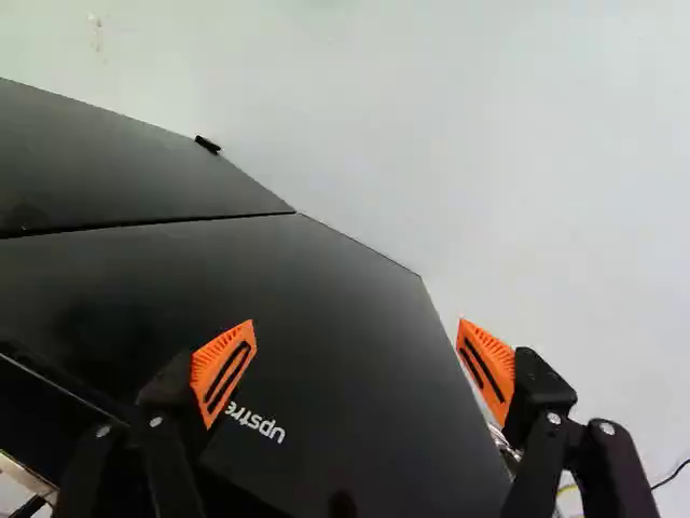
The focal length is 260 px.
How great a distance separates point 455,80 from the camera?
2.410 feet

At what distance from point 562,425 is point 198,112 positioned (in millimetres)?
1130

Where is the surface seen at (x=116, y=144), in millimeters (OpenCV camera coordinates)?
(-420, -225, 442)

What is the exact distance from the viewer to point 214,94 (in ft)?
2.72

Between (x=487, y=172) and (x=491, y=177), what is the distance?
0.02 metres

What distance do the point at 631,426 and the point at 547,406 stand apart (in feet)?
4.25

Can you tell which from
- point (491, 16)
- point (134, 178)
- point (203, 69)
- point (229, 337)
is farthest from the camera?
point (203, 69)

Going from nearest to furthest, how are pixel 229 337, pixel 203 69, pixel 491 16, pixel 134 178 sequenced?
pixel 229 337
pixel 134 178
pixel 491 16
pixel 203 69

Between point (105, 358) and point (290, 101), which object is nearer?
point (105, 358)

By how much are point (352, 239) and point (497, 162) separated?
19.77 inches

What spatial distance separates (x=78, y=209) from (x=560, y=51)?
43.37 inches

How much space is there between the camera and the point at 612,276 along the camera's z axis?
79.7 cm

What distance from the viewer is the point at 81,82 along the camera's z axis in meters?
0.87

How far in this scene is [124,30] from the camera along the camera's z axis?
0.81 meters

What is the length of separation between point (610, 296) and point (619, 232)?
0.665 feet

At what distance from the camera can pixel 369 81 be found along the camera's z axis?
76.2 centimetres

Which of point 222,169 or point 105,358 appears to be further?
point 222,169

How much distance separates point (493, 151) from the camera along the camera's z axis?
76.5 centimetres

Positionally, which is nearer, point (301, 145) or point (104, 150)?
point (104, 150)

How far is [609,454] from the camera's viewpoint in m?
0.09

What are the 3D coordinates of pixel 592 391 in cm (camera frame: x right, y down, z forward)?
(82.6, 41.7, 87.4)

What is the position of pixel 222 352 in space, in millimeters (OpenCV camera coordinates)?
(-73, 45, 141)

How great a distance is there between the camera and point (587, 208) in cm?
76.7
